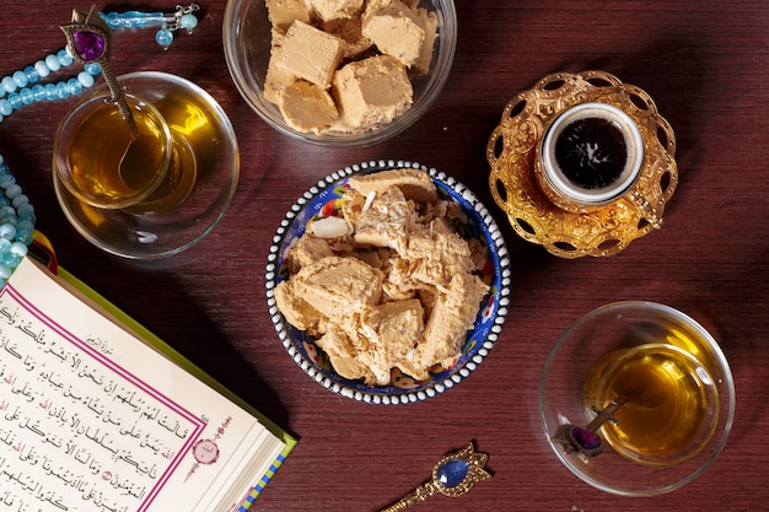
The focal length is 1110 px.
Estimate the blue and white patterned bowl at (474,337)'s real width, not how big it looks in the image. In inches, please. Close to 5.6 in.
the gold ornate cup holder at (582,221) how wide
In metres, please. Maybe 0.112 m.
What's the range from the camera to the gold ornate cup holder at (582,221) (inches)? 25.6 in from the camera.
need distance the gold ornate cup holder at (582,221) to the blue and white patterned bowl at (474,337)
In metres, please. Estimated: 0.093 m.
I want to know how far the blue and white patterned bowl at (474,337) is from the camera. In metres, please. The depth is 0.660 m.
